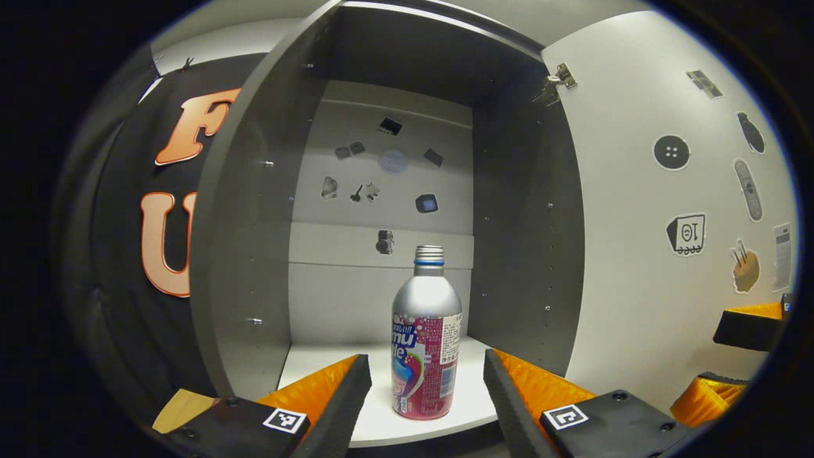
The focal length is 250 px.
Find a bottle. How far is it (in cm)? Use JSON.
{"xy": [426, 333], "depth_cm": 18.3}
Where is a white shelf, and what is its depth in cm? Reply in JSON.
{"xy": [464, 419], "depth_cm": 18.7}
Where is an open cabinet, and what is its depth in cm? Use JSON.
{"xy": [253, 216], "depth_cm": 17.9}
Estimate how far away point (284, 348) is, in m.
0.293
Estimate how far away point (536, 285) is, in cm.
32.6
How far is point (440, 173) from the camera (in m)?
0.486
